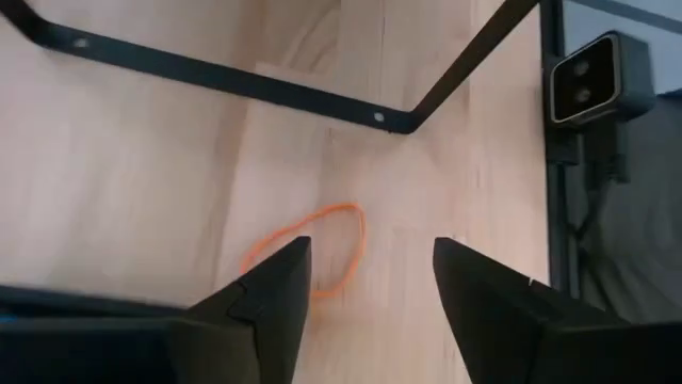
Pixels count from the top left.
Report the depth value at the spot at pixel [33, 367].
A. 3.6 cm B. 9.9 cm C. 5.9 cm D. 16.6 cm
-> A
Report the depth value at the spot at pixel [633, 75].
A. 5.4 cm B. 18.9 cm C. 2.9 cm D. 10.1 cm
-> B
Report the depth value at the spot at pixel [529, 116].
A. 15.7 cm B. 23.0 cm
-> B
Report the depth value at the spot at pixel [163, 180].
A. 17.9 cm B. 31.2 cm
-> A
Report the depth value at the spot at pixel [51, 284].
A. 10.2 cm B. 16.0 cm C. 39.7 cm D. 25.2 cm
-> B
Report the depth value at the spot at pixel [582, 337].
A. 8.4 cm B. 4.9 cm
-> B
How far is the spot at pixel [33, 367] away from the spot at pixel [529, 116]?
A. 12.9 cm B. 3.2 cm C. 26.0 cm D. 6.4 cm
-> C
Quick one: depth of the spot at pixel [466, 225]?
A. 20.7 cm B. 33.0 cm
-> A
